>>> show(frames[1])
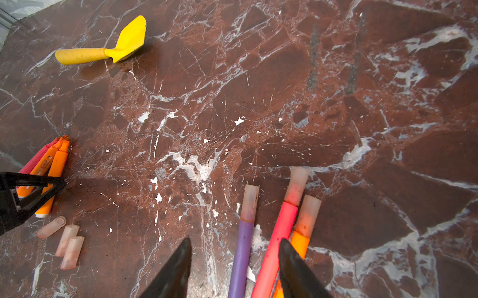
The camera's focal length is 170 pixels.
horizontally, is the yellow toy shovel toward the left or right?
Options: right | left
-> left
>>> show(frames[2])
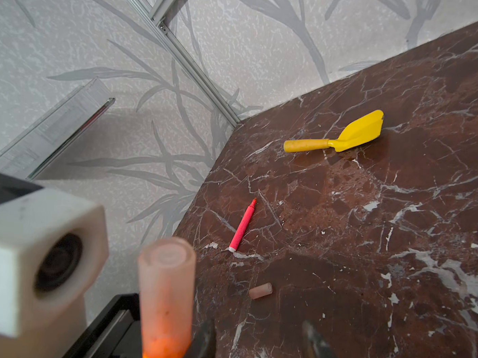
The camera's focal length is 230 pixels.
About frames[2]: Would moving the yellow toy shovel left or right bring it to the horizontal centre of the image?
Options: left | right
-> left
